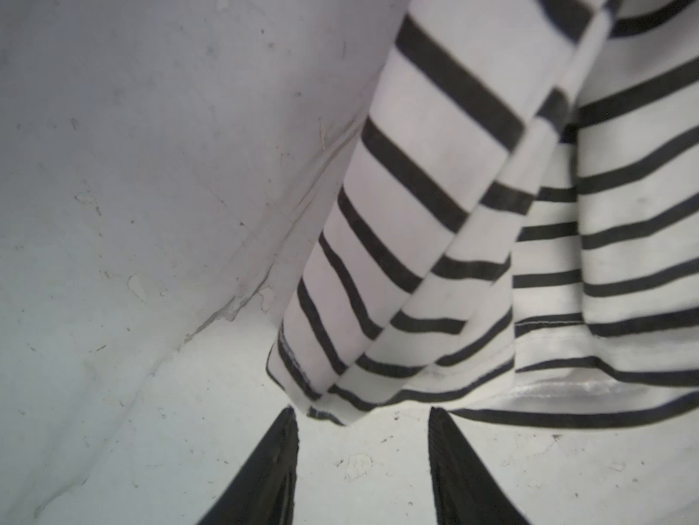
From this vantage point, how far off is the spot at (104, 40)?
The depth is 0.106 m.
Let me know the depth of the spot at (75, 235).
The depth is 0.128 m.
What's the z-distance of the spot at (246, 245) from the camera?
It's roughly 0.122 m from the lens.
